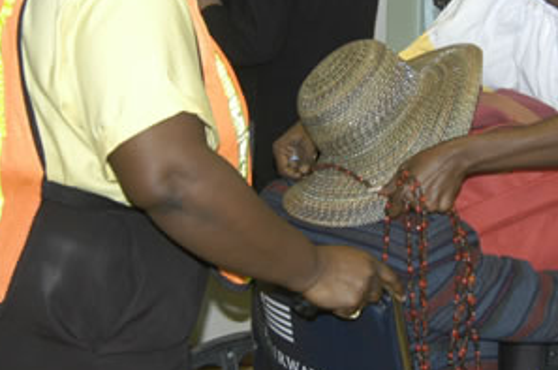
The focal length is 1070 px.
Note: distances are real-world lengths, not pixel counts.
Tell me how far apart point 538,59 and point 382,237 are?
736 mm

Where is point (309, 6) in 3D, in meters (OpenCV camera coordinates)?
(0.08, -0.50, 2.99)

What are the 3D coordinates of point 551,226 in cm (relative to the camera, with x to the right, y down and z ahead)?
(45, 7, 176)

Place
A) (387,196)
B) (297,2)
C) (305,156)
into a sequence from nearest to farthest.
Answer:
1. (387,196)
2. (305,156)
3. (297,2)

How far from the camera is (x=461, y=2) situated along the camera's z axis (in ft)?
7.20

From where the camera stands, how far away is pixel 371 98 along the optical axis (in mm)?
1666

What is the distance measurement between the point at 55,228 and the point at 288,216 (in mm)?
414

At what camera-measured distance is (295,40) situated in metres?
3.03

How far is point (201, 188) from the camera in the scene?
1.33 metres

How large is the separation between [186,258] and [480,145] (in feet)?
1.55

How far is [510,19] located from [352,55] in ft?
1.99

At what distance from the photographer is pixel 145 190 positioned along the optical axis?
1.32 m

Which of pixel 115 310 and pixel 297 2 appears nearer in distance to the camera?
pixel 115 310

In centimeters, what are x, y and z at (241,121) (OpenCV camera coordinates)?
(-5, -9, 156)

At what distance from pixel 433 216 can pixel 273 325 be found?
1.10ft

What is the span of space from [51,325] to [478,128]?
0.78m

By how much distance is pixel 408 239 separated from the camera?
157 centimetres

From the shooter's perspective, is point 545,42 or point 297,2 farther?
point 297,2

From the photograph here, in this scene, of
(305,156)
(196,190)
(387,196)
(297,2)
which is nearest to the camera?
(196,190)

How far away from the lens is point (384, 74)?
5.51 ft

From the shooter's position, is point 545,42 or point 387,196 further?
point 545,42

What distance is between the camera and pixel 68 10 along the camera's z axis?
4.37ft

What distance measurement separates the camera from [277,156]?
2127 millimetres
